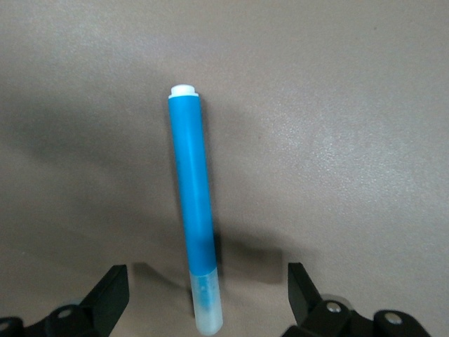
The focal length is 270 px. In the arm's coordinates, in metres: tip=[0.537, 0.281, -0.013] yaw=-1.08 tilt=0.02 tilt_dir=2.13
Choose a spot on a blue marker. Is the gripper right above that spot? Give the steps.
Blue marker: pixel (184, 107)
Spot straight below the gripper: (208, 268)
Offset right in the picture ~ -0.006 m
Offset up in the picture ~ 0.093 m
Picture right, in the arm's axes = (cos(yaw), sin(yaw)) = (cos(-1.08), sin(-1.08)) = (0.471, -0.882)
Picture up, in the arm's axes = (-sin(yaw), cos(yaw)) = (0.882, 0.471)
Move = offset right * picture right + offset up * picture up = -0.006 * (0.471, -0.882) + 0.093 * (0.882, 0.471) = (0.079, 0.049) m
New position = tip + move = (0.537, 0.281) + (0.079, 0.049) = (0.616, 0.330) m
Distance to move = sqrt(0.079**2 + 0.049**2) = 0.093 m
Lined up (within 0.02 m)? 0.093 >= 0.02, so no
